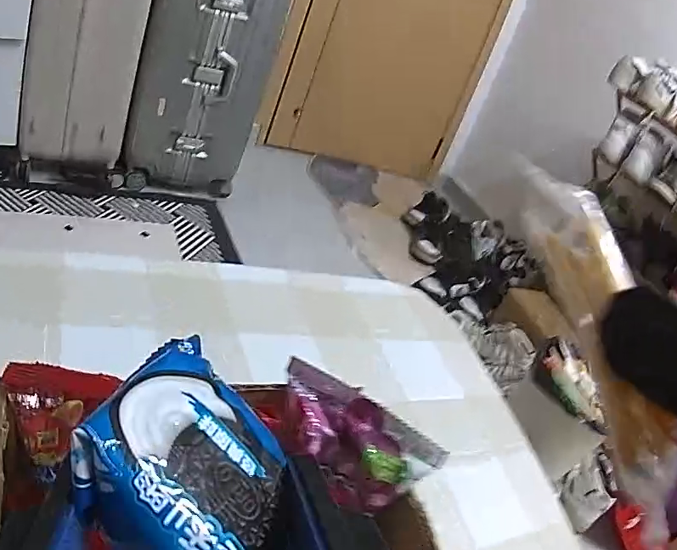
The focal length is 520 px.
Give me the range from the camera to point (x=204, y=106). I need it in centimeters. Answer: Looks like 168.5 cm.
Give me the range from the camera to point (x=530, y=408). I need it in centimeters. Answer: Looks like 131.4 cm.
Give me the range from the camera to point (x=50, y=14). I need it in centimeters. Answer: Looks like 125.3 cm.
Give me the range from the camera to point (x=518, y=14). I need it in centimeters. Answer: Looks like 294.8 cm.
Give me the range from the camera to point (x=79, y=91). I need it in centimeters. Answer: Looks like 144.8 cm.
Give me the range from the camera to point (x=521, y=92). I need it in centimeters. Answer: Looks like 296.4 cm.
